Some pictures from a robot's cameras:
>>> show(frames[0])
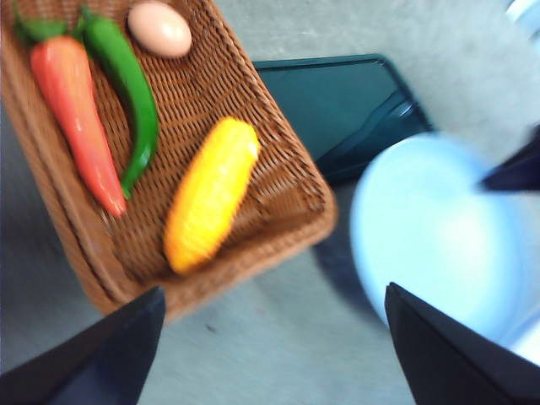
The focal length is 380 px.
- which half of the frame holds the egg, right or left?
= left
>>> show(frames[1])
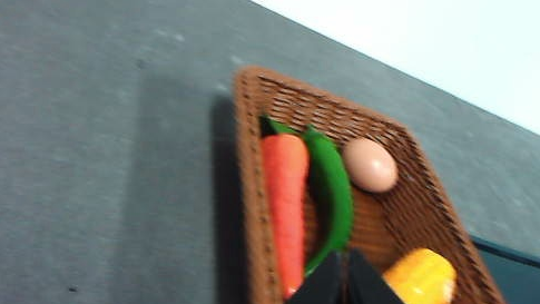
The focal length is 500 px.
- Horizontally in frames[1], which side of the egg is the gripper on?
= left
